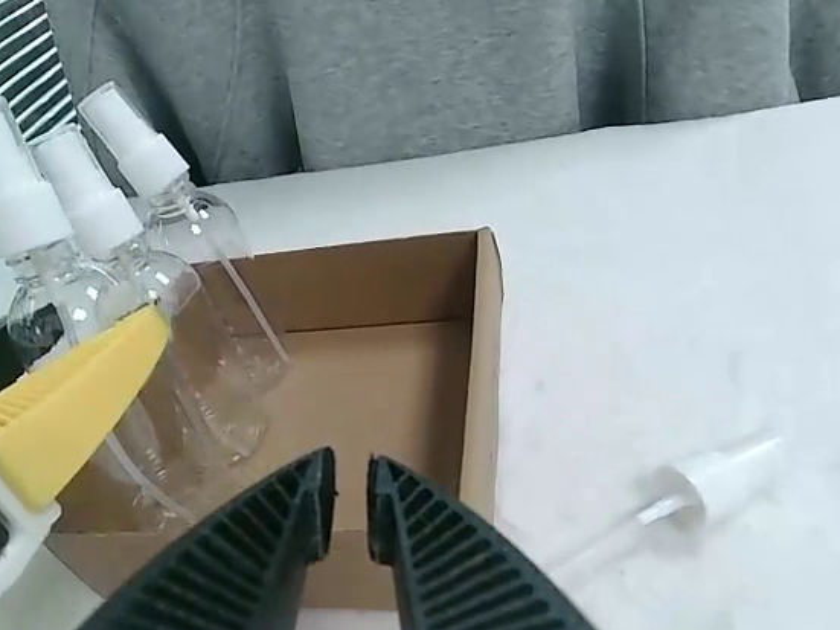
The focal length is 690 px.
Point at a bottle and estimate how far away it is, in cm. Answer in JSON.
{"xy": [105, 221], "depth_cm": 24.1}
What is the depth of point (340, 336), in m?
0.37
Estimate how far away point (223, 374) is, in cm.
30.5
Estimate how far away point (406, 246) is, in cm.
32.3
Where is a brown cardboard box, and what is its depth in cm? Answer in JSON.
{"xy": [389, 324], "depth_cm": 36.5}
